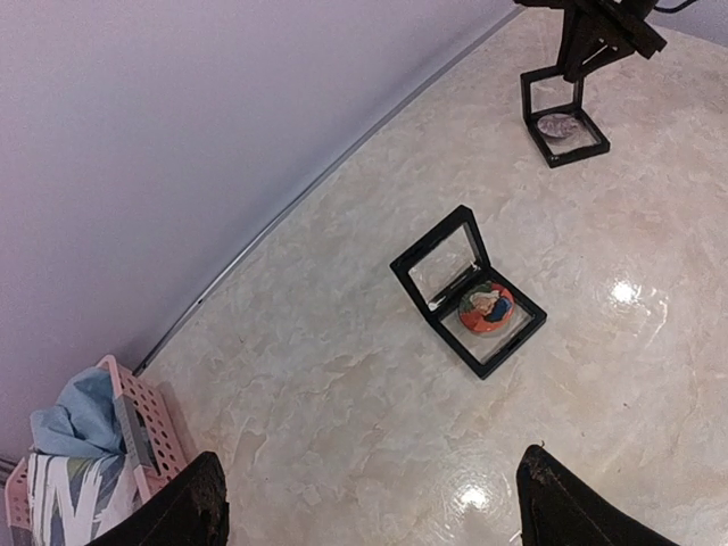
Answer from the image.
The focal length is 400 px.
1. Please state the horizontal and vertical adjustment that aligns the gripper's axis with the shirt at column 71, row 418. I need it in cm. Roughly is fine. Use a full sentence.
In gripper coordinates, pointing the fingers straight at the shirt at column 71, row 418 calls for a shift of 31 cm to the left and 19 cm down.
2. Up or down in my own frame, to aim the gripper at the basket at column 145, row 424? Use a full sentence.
To aim directly at the basket at column 145, row 424, the end effector must shift, in its own frame, down.
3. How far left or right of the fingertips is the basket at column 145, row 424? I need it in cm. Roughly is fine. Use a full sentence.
Laterally, the basket at column 145, row 424 lies away from the gripper tips by 21 cm to the left.
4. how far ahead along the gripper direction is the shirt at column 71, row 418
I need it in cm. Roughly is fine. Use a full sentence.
The axial distance from the jaws to the shirt at column 71, row 418 is 16 cm.
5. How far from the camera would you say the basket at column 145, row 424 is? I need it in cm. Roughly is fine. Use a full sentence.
In this image, the depth of the basket at column 145, row 424 is roughly 32 cm.
